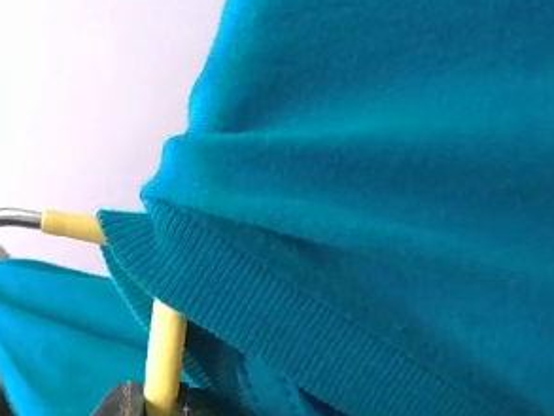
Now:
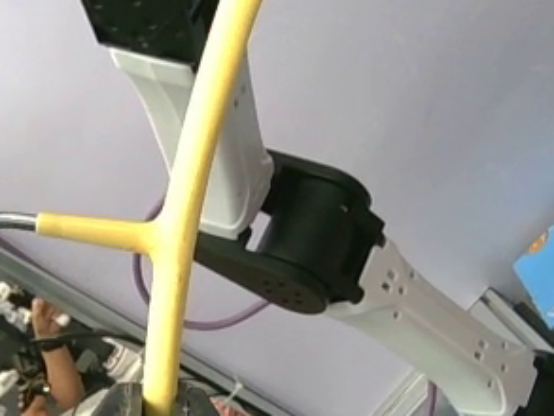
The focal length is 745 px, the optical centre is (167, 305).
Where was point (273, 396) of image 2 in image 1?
out of view
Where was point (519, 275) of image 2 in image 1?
out of view
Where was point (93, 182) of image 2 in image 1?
out of view
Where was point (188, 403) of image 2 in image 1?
on the gripper
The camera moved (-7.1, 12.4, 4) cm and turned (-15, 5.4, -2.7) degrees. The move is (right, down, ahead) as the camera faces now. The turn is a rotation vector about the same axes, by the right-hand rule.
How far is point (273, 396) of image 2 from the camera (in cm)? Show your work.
Match in image 1: out of view, so can't triangulate
Depth by eye ≈ 100.5 cm
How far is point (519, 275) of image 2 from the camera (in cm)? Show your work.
Match in image 1: out of view, so can't triangulate
Depth by eye ≈ 89.4 cm
